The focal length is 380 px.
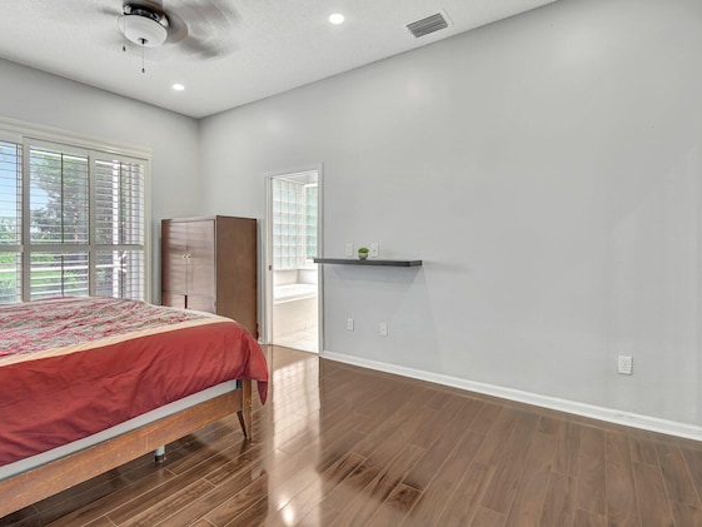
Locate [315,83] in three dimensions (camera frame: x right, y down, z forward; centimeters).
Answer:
(-39, -195, 411)

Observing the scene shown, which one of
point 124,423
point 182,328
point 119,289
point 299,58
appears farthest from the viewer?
point 119,289

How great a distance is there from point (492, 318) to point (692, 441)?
1354 millimetres

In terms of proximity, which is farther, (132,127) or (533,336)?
(132,127)

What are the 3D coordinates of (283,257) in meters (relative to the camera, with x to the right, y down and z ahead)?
(-1.03, -0.09, 5.71)

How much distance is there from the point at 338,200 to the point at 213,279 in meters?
1.63

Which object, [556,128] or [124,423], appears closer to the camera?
[124,423]

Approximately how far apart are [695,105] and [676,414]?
196 centimetres

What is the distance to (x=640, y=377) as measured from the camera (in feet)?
8.66

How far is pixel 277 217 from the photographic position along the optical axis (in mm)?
5471

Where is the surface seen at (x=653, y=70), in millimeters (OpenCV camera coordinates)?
(1968, -1257, 2581)

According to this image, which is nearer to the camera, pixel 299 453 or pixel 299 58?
pixel 299 453

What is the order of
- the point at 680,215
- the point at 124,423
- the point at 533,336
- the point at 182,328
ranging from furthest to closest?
the point at 533,336
the point at 680,215
the point at 182,328
the point at 124,423

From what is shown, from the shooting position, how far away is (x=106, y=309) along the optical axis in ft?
8.48

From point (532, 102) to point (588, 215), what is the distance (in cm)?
96

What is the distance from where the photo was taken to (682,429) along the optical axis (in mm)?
2510

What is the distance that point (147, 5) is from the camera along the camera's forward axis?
268 cm

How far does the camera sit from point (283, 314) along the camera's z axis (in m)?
4.89

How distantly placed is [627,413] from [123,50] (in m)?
4.92

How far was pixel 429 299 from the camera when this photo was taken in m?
3.45

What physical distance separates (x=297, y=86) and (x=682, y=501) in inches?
175

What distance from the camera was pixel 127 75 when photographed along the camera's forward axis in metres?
3.84

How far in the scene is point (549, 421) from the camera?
2.70 metres
